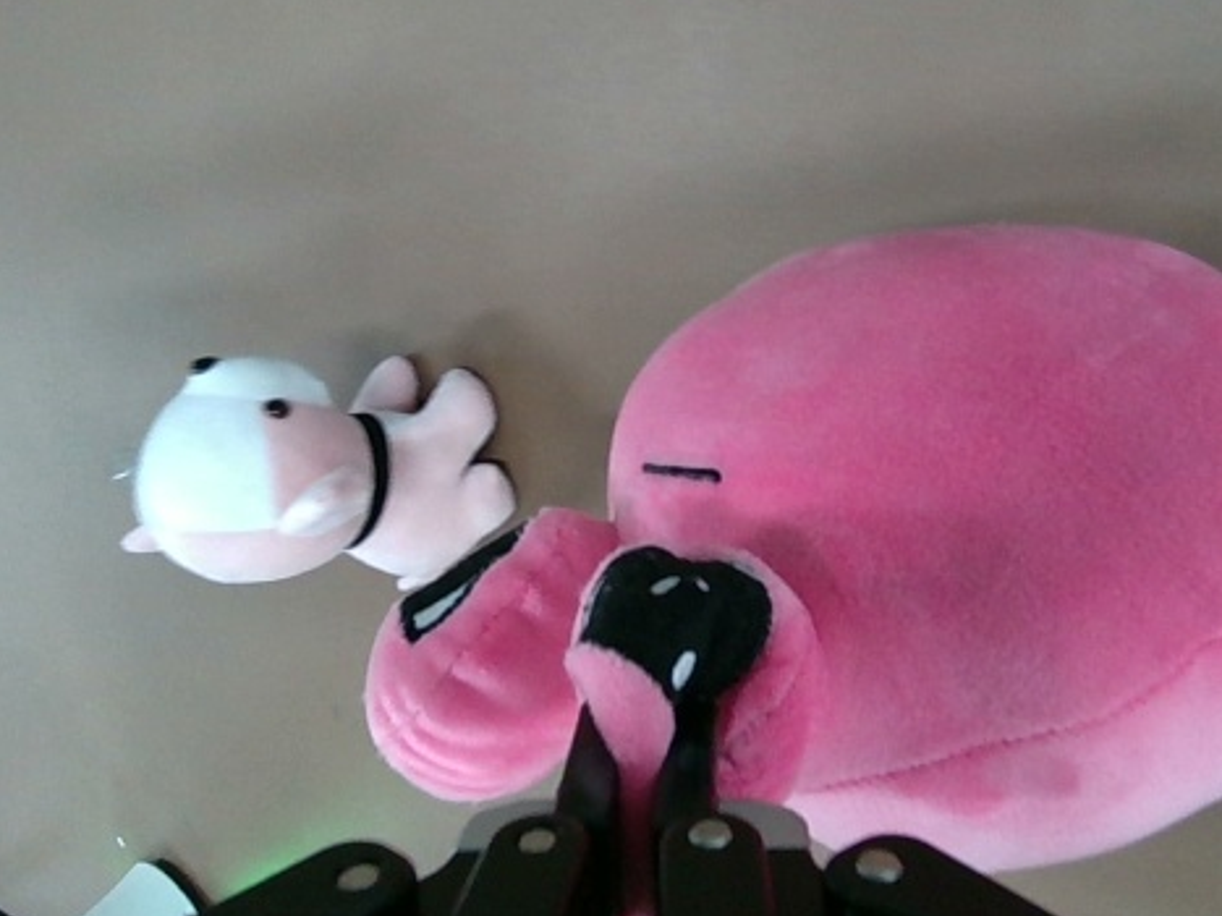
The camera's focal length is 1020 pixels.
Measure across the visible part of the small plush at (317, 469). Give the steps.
Real size ≈ 18.4 cm
Edges: (138, 462), (506, 478)
Size in the image = √((506 - 138)² + (478 - 462)²) = 368 px
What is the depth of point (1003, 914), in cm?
10.2
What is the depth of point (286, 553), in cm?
47.7
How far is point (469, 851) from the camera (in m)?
0.122
